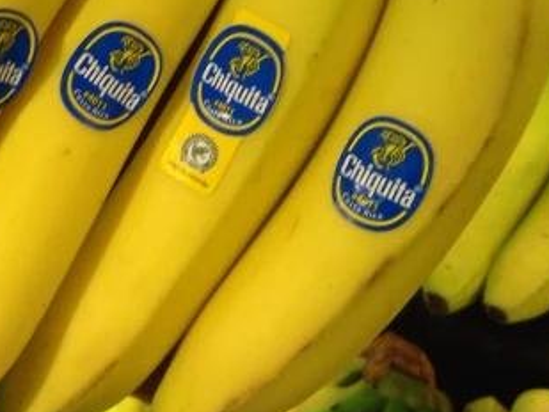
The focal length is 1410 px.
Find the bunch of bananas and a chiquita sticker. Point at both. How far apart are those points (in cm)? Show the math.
Bunch of bananas: at (125, 29), depth ~ 34.6 cm
Chiquita sticker: at (226, 100), depth ~ 34.4 cm
Offset in the image plane ~ 3.0 cm
Depth offset = 34.6 - 34.4 = 0.2 cm
Distance = sqrt(offset in the image plane**2 + depth offset**2) = sqrt(3.0**2 + 0.2**2) = 3.0 cm
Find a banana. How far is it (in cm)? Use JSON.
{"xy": [400, 121], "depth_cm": 33.5}
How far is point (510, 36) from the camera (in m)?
0.332
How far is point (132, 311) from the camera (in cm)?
34.4
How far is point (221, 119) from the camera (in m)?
0.345
